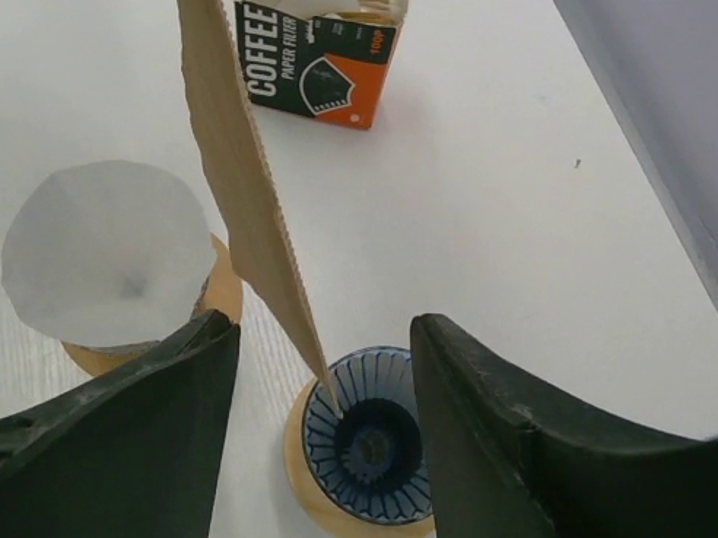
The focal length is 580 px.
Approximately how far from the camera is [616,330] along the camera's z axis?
536 millimetres

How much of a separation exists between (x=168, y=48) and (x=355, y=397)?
41.3 centimetres

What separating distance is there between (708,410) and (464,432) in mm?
528

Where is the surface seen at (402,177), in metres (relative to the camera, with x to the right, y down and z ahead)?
(0.042, -0.090, 0.558)

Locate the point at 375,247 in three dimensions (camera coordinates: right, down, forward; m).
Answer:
(0.015, -0.020, 0.525)

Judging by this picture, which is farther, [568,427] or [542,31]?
[542,31]

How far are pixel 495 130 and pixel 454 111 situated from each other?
47mm

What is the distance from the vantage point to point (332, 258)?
1.685 feet

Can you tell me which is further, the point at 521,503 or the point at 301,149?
the point at 301,149

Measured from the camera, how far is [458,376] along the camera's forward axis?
0.100 metres

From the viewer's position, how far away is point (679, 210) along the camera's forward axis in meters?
0.602

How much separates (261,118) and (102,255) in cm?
29.8

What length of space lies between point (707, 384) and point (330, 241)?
0.365 metres

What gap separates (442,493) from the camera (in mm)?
113

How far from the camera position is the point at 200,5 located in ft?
0.384

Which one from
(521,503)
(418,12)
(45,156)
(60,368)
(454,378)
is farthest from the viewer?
(418,12)

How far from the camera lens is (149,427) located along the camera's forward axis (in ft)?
0.265

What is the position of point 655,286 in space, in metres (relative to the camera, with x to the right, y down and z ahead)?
(0.286, 0.017, 0.562)

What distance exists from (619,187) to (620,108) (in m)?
0.106

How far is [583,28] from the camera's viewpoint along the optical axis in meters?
0.679

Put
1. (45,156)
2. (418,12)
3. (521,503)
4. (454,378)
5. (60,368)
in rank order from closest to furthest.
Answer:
(521,503) → (454,378) → (60,368) → (45,156) → (418,12)

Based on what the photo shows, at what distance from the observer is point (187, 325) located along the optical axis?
5.10 inches
